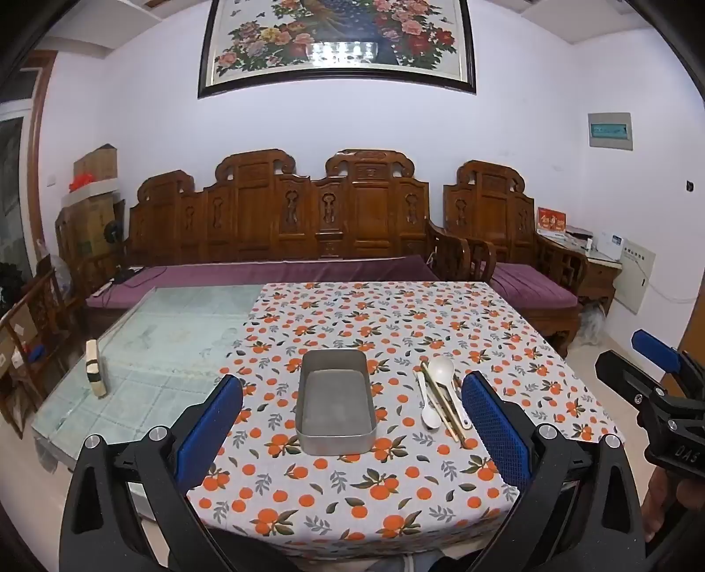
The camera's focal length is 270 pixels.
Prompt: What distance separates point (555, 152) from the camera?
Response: 1348 mm.

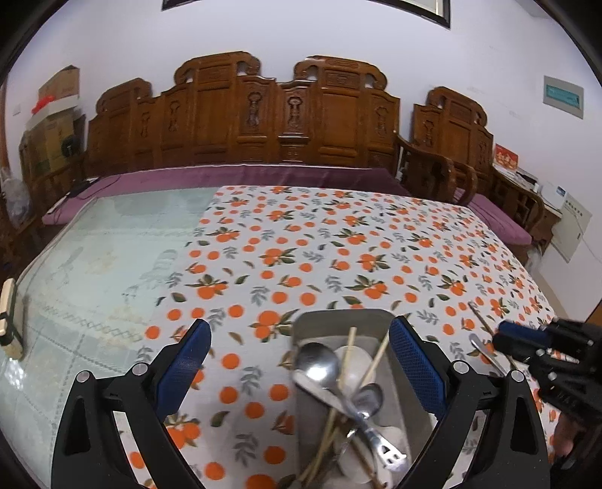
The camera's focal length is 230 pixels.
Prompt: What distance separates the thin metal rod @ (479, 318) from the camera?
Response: 294 mm.

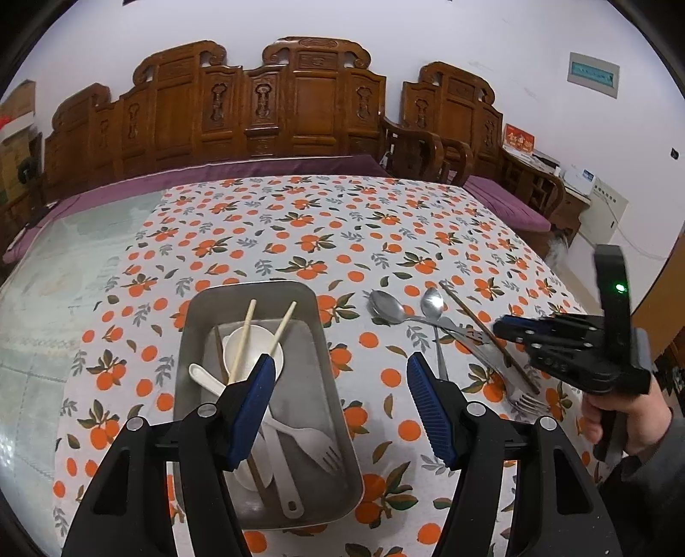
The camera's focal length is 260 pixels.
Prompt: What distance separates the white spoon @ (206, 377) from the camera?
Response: 188 mm.

